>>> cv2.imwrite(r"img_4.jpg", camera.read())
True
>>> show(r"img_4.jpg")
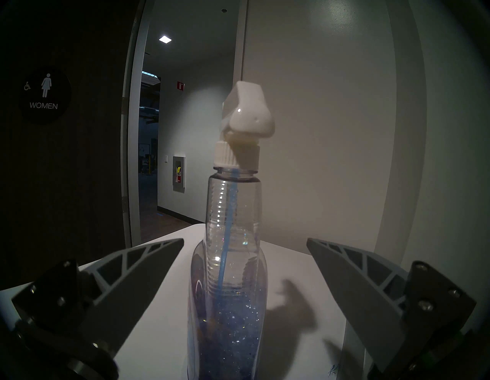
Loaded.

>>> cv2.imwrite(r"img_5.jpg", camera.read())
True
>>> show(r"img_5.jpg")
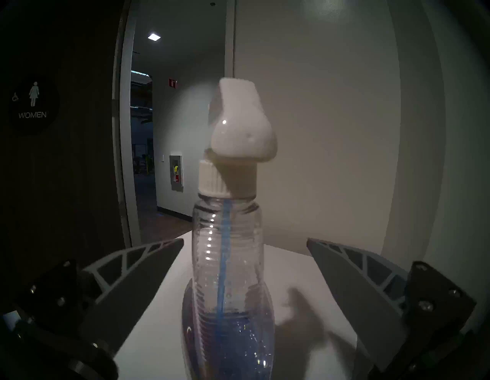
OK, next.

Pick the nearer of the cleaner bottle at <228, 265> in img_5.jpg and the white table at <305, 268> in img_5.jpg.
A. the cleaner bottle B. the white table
A
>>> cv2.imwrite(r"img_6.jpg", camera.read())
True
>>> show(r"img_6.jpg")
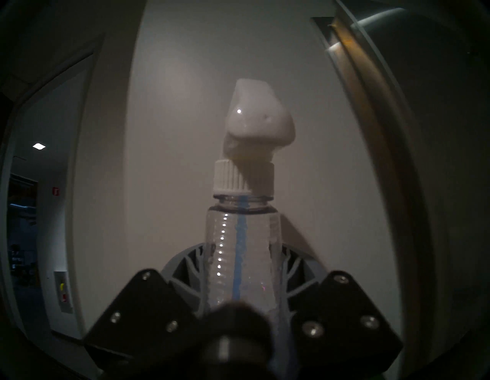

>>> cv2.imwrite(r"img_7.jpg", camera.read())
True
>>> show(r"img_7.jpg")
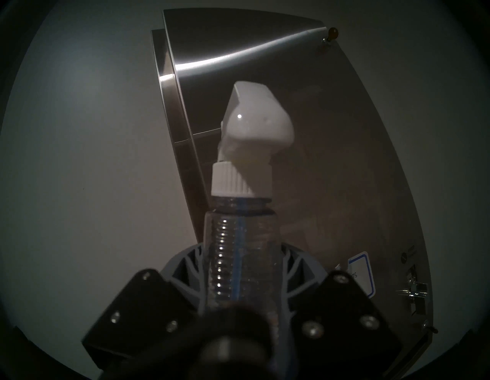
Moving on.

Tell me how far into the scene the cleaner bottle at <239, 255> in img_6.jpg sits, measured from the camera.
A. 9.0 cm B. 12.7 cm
A
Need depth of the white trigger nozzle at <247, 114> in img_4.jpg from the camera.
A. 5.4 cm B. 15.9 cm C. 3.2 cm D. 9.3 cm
D
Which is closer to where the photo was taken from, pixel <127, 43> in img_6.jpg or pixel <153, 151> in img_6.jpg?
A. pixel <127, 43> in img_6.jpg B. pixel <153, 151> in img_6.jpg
B
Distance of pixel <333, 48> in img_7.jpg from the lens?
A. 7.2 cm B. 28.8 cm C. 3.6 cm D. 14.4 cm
B
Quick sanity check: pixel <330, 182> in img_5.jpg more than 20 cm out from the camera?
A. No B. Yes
B
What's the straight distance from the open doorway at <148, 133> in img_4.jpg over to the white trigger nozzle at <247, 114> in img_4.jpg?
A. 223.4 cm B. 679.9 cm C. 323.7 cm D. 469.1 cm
D
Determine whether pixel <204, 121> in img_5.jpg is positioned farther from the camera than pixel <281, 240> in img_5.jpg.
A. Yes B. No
A
